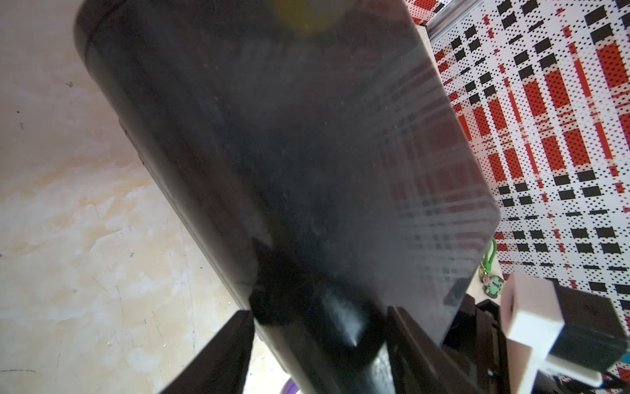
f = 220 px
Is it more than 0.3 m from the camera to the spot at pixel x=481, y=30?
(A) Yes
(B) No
A
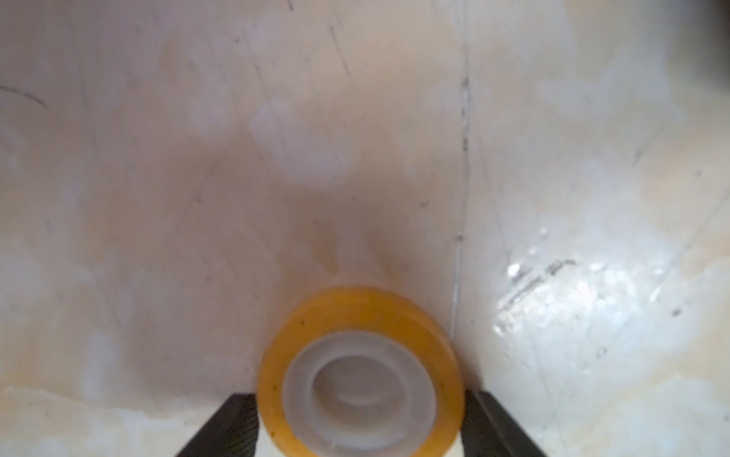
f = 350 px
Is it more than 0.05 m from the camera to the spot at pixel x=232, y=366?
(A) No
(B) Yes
B
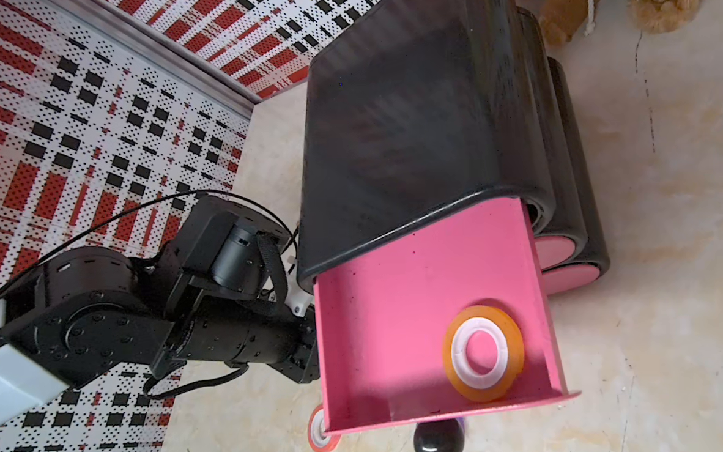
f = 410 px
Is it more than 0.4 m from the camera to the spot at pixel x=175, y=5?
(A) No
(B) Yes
B
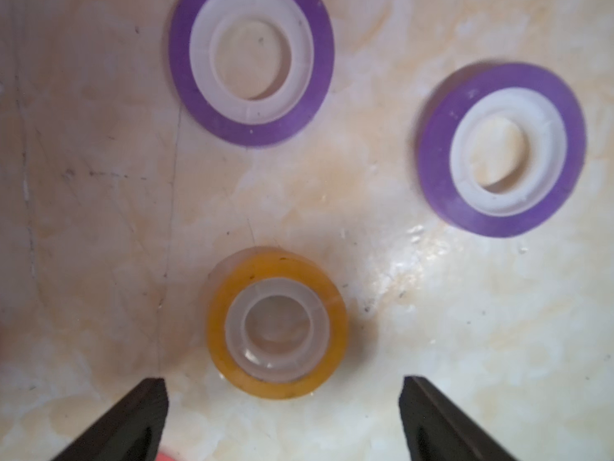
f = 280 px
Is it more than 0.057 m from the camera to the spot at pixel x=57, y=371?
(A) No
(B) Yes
B
